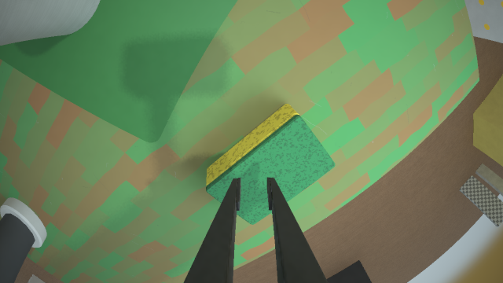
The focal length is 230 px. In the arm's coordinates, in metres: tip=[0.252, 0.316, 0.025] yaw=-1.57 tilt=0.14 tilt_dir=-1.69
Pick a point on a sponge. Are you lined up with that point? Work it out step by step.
Sponge: at (270, 156)
Where the gripper would land: (242, 136)
Offset right in the image ~ 0.018 m
Offset up in the image ~ -0.003 m
Image right, in the arm's axes = (cos(yaw), sin(yaw)) = (cos(-1.57), sin(-1.57)) = (0.001, -1.000)
Image up, in the arm's axes = (-sin(yaw), cos(yaw)) = (1.000, 0.001)
Move = offset right * image right + offset up * image up = 0.018 * (0.001, -1.000) + (-0.003) * (1.000, 0.001) = (-0.003, -0.018) m
Target = tip + move = (0.252, 0.316) + (-0.003, -0.018) = (0.249, 0.298) m
Length of the move = sqrt((-0.003)**2 + (-0.018)**2) = 0.018 m
Lined up (within 0.02 m)? 0.018 < 0.02, so yes
